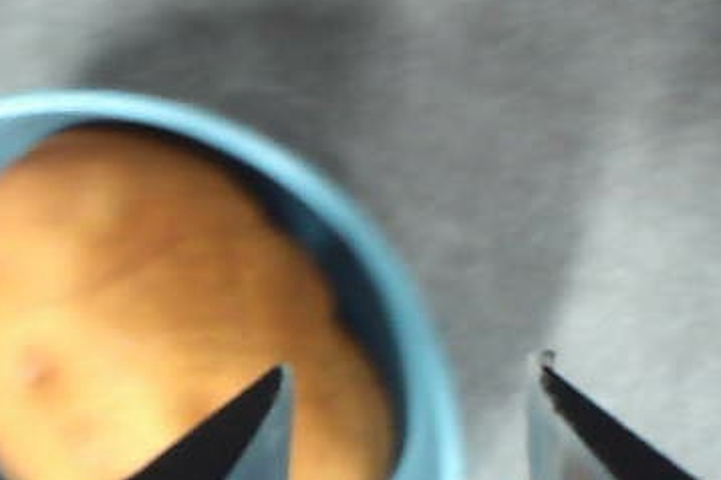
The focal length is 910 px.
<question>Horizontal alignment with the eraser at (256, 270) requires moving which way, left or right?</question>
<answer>Can't see any eraser</answer>
